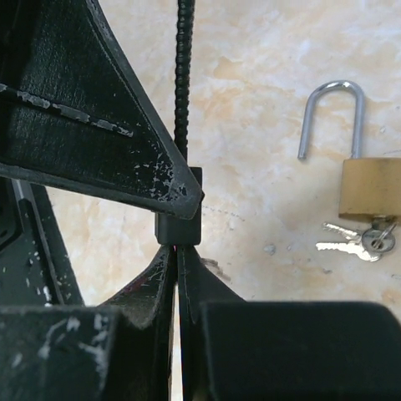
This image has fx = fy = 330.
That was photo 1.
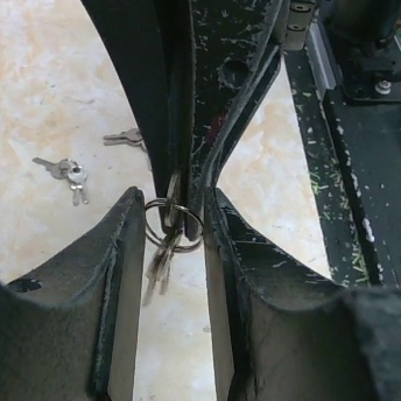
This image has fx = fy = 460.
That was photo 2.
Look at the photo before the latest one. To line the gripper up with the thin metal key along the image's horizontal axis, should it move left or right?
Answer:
Right
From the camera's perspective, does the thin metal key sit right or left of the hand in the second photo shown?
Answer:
Left
